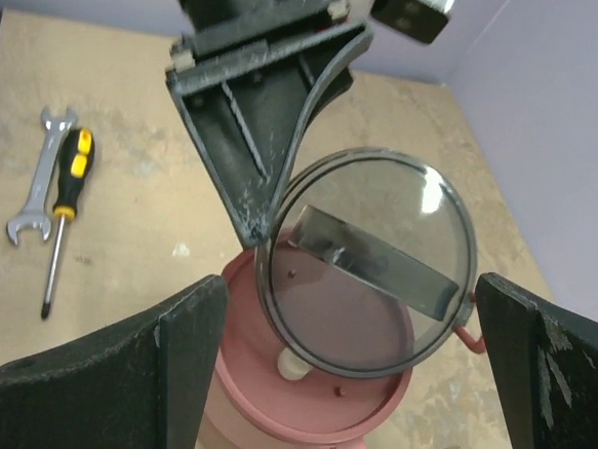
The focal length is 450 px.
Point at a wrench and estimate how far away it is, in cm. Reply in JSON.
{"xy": [31, 218], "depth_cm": 41.3}
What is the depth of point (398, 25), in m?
0.260
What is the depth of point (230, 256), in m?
0.485
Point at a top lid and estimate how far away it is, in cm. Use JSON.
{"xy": [366, 258], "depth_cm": 22.6}
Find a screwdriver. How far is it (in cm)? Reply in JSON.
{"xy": [76, 153], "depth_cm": 44.4}
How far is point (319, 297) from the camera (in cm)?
25.9
